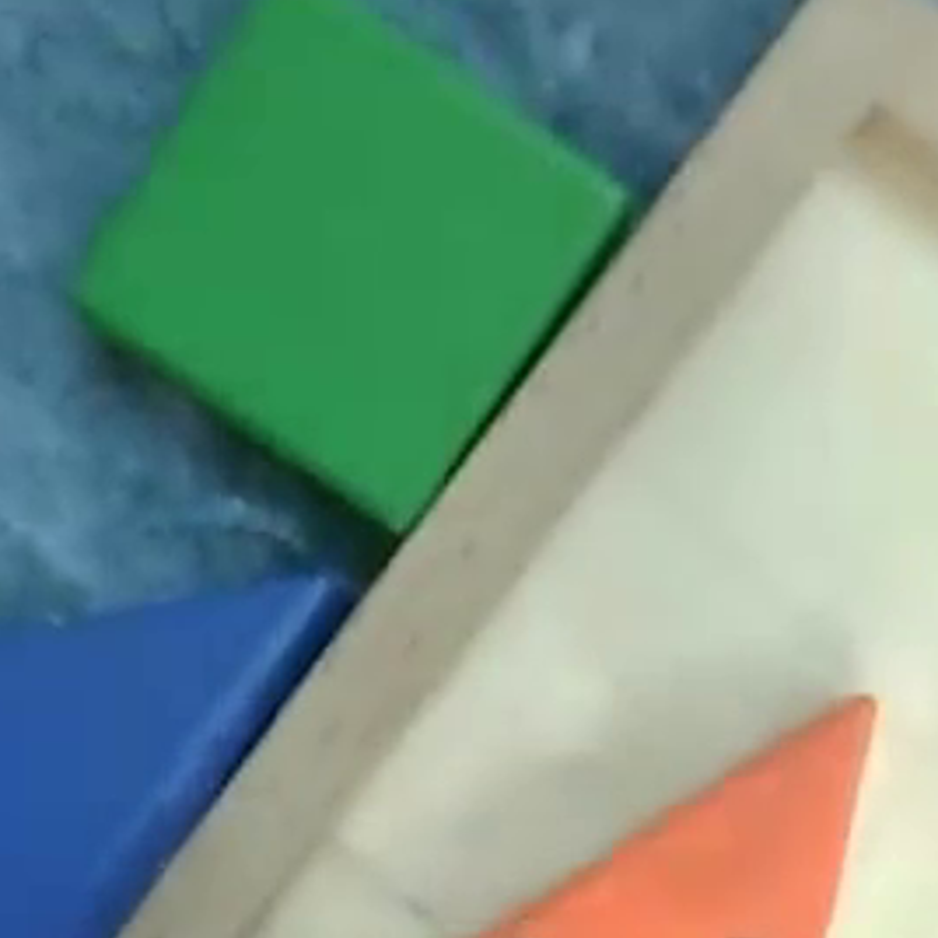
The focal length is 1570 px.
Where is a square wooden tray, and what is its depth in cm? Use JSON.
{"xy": [502, 516], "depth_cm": 13.6}
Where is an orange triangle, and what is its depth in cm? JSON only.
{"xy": [701, 876], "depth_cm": 14.2}
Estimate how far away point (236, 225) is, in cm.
13.3
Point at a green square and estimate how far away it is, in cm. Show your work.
Location: (351, 236)
Edge pixels: (175, 126), (522, 369)
Size in the image = sqrt((522 - 175)^2 + (369 - 126)^2) = 424 px
True size ≈ 3.5 cm
Depth = focal length * true size / size in the image = 1570 * 3.5 / 424 = 13.0 cm
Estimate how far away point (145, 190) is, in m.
0.132
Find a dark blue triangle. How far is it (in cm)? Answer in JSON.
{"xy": [19, 838], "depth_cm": 13.5}
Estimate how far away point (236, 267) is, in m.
0.133
